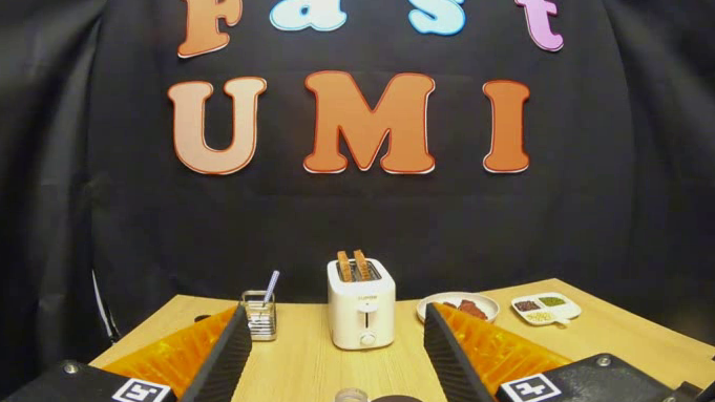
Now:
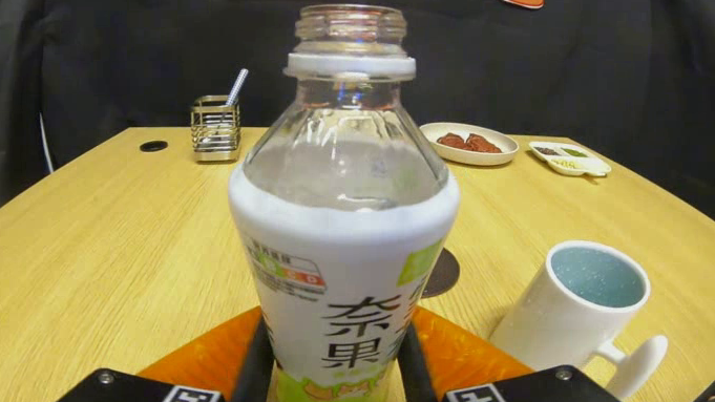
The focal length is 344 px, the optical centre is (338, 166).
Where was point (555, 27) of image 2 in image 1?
[539, 186]
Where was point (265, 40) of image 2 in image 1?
[290, 231]
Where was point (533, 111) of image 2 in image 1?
[524, 260]
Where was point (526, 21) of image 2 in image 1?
[512, 186]
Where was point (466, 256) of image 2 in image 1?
out of view
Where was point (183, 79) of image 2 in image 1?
[220, 256]
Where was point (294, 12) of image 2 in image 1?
[311, 205]
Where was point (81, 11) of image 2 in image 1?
[124, 181]
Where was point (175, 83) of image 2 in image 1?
[214, 259]
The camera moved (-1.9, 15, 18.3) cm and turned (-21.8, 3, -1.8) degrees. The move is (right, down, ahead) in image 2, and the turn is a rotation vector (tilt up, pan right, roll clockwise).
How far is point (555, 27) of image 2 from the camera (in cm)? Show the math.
Match in image 1: (539, 186)
Lens distortion: too large to triangulate
Depth by eye ≈ 69.2 cm
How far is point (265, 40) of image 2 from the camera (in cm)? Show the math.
Match in image 1: (290, 231)
Lens distortion: too large to triangulate
Depth by eye ≈ 65.5 cm
